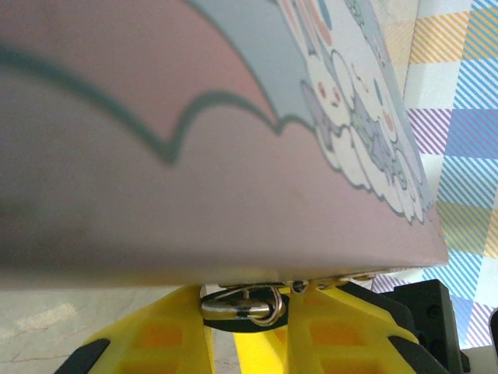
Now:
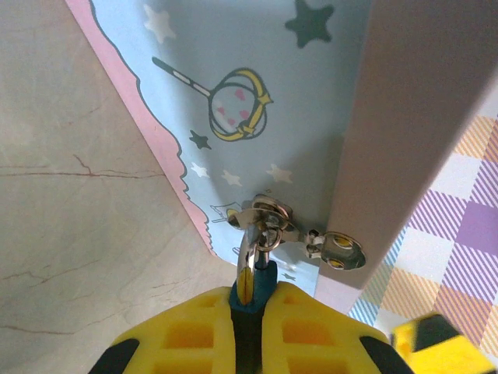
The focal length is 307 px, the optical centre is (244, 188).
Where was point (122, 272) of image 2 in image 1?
[111, 306]
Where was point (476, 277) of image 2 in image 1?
out of view
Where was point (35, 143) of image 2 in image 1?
out of view
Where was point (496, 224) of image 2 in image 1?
out of view
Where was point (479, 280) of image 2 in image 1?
out of view
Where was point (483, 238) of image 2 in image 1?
out of view
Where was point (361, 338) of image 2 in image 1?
on the gripper
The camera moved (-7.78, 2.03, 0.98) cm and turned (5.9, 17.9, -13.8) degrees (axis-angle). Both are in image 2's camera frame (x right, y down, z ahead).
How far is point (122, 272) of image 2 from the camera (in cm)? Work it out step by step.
Same point in image 1: (111, 306)
Lens distortion: small
Without the rotation = (111, 306) rotated by (-5.9, -17.9, 13.8) degrees = (-76, 318)
Parallax in x = -76 − 122 = -198 px
Pixels from centre = -76 − 244 = -320 px
Depth = (focal length × move right − pixels from centre × move ahead) / parallax = (307 × (-7.78) − (-320) × 0.98) / (-198) = (-2388.46 − (-313.6)) / (-198) = -2074.86 / (-198) = 10.5 cm
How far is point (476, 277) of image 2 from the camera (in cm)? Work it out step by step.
Same point in image 1: out of view, so can't triangulate
Depth ≈ 57.8 cm
